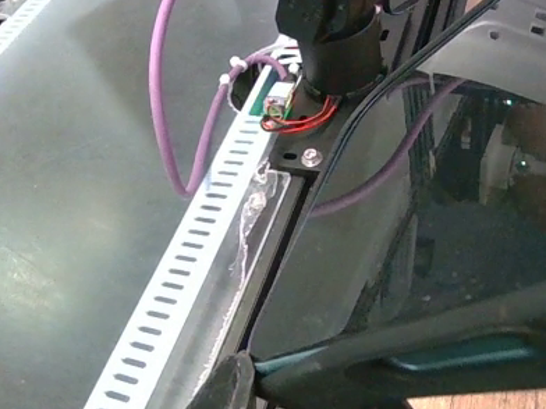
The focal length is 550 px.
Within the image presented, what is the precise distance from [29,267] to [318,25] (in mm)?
278

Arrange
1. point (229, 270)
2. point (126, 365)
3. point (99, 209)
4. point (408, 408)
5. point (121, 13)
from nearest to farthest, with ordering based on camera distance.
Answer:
point (408, 408)
point (126, 365)
point (229, 270)
point (99, 209)
point (121, 13)

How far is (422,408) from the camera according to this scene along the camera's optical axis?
28.8 cm

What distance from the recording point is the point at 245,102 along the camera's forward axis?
472 mm

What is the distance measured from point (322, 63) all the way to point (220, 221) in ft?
0.46

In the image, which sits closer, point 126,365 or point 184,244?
point 126,365

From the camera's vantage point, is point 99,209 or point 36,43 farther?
point 36,43

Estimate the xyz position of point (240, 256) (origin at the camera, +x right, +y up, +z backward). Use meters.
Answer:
(-0.022, -0.035, -0.372)

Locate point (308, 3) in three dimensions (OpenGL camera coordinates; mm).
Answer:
(23, 130, -348)

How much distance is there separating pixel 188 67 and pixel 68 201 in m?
0.17

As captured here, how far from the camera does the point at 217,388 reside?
80mm

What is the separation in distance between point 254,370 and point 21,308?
1.172 feet

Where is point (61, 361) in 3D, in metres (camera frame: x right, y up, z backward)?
(-0.138, -0.102, -0.361)

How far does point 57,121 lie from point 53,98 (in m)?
0.04

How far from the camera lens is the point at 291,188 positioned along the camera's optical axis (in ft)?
1.31

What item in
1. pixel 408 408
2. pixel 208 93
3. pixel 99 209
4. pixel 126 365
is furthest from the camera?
pixel 208 93

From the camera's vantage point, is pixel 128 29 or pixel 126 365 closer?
pixel 126 365

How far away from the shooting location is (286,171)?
407 millimetres

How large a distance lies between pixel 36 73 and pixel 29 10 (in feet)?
0.49

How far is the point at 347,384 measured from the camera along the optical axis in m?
0.07

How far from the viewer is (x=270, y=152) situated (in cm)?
41.8

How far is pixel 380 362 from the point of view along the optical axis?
0.07 m

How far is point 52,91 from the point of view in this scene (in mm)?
555
